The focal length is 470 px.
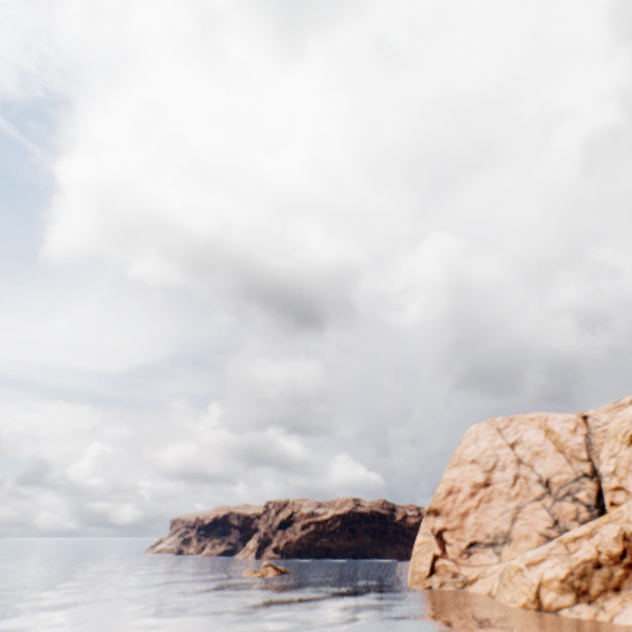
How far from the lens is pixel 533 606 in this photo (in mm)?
43864

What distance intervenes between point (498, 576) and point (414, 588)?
12291 mm

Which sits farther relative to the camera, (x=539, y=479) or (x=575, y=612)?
(x=539, y=479)

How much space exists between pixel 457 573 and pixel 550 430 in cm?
2847

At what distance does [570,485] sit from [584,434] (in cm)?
819

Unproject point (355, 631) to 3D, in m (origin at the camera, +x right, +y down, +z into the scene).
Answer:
(3.23, 25.54, 35.43)

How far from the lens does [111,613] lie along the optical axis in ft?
146

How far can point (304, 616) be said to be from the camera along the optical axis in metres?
41.8

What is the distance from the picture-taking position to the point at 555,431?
7316 centimetres

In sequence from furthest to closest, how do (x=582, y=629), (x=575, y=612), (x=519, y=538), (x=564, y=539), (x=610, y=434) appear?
1. (x=519, y=538)
2. (x=610, y=434)
3. (x=564, y=539)
4. (x=575, y=612)
5. (x=582, y=629)

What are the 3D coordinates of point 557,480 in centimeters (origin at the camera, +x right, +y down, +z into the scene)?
(3783, 2612, 6884)

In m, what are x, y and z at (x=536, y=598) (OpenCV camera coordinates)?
(22.62, 29.11, 44.03)

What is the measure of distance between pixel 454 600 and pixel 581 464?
103 feet

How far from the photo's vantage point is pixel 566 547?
1888 inches

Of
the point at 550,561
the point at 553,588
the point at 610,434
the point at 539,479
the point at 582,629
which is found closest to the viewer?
the point at 582,629

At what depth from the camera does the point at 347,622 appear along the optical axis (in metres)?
38.9

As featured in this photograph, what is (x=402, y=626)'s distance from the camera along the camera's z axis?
36781 millimetres

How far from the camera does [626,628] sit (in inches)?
1377

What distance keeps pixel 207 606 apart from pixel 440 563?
33688mm

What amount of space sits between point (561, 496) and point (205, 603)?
172ft

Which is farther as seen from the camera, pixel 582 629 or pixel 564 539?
pixel 564 539

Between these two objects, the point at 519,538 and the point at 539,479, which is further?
the point at 539,479

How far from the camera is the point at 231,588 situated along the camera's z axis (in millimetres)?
62180
